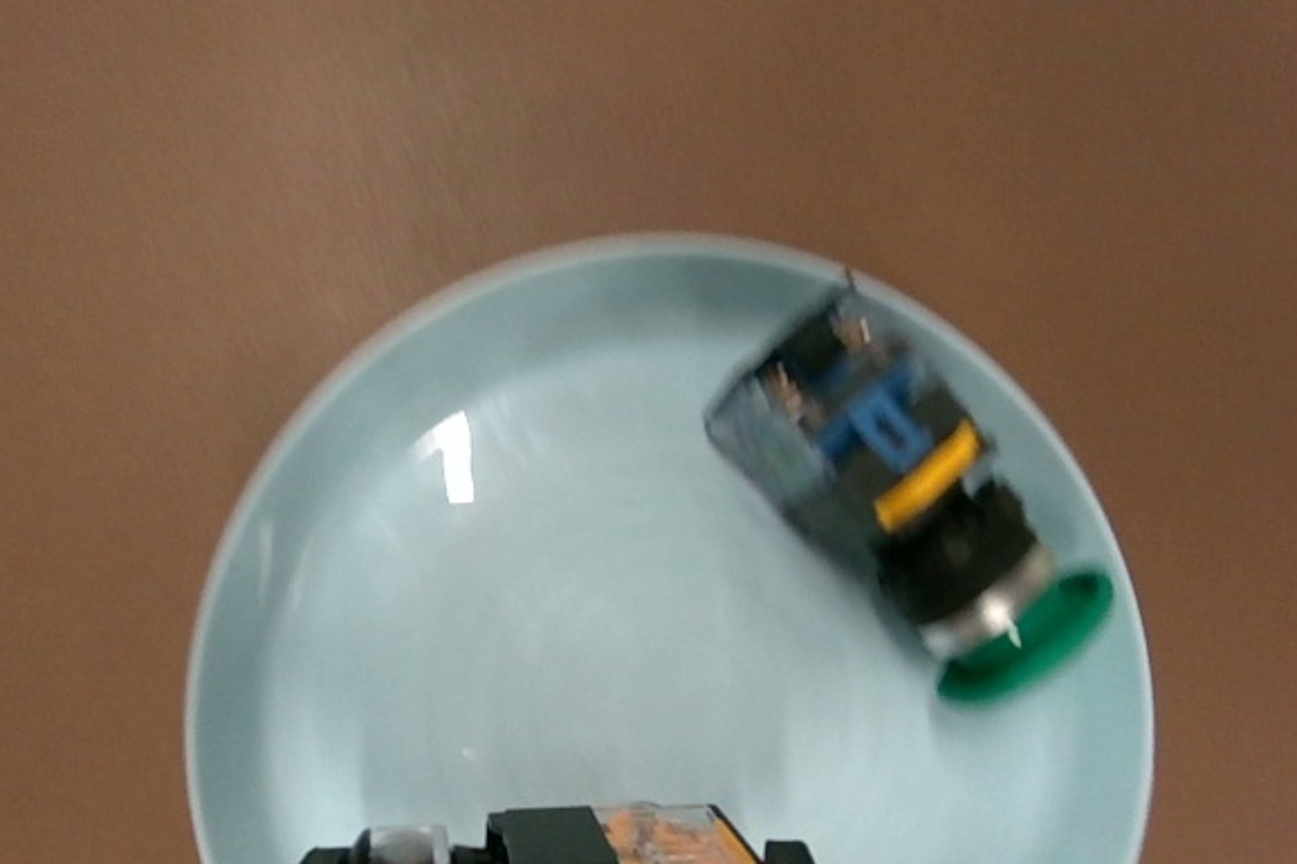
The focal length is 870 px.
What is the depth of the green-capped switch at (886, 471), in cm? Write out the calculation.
True size: about 7.6 cm
Edges: (773, 345), (1060, 663)
Size in the image = sqrt((1060 - 773)^2 + (663 - 345)^2) = 428 px
Distance from the camera = focal length * true size / size in the image = 870 * 7.6 / 428 = 15.4 cm
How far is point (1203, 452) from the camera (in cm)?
19.5
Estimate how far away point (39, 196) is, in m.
0.187
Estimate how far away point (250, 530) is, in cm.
16.3
